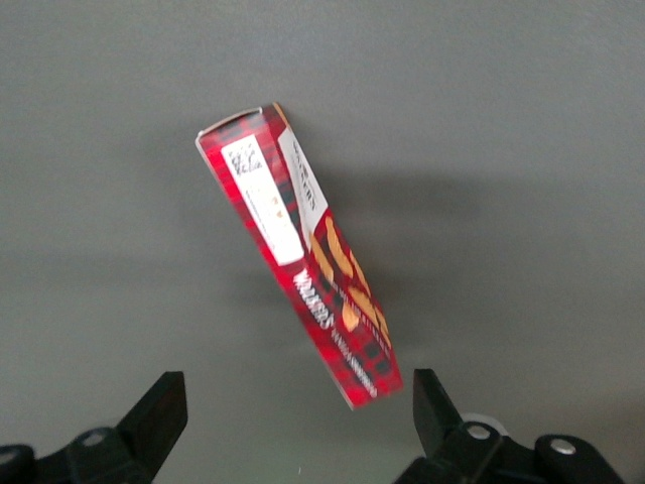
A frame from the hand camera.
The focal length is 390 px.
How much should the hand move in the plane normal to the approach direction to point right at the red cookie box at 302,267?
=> left: 0.001 m and up: 0.028 m
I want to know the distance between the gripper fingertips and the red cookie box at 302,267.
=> 0.081 m
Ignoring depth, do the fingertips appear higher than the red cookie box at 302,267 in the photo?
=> no
